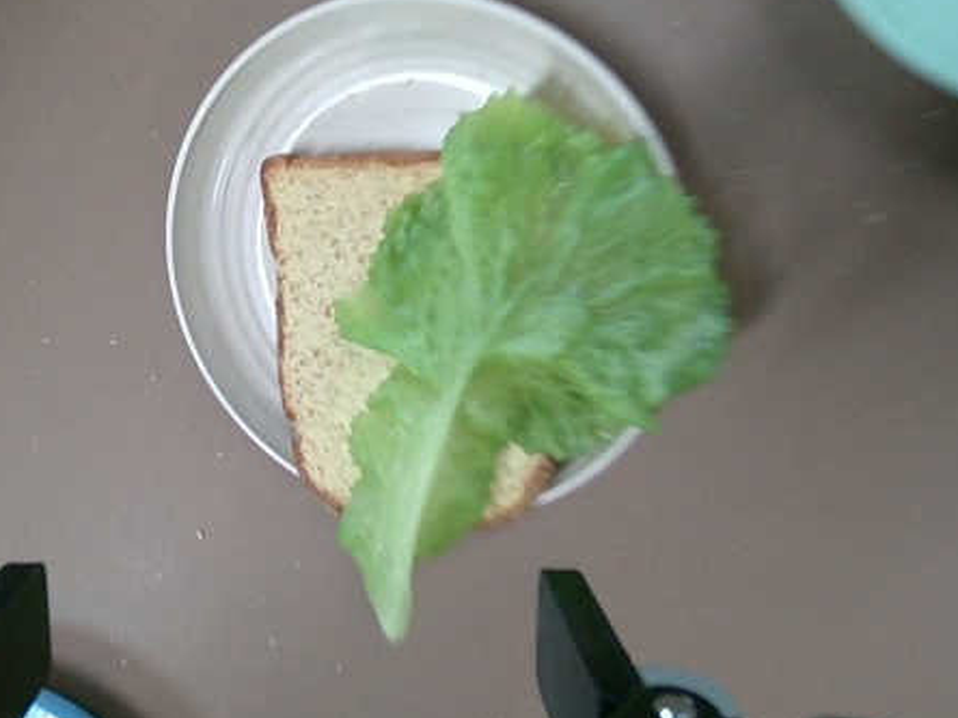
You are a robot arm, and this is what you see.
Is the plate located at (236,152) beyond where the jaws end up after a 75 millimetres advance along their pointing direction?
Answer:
Yes
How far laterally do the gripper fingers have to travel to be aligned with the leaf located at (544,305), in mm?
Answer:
Roughly 71 millimetres to the right for the leaf located at (544,305).
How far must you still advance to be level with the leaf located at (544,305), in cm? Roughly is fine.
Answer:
11 centimetres.
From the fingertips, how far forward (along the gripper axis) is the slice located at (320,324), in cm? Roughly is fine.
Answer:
Around 16 centimetres forward.
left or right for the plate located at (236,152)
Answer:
Left.
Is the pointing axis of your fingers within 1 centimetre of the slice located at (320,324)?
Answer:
No
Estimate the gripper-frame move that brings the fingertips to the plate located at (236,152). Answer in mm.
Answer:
The fingertips will meet the plate located at (236,152) after a gripper-frame move of 35 millimetres to the left, 92 millimetres up and 179 millimetres forward.
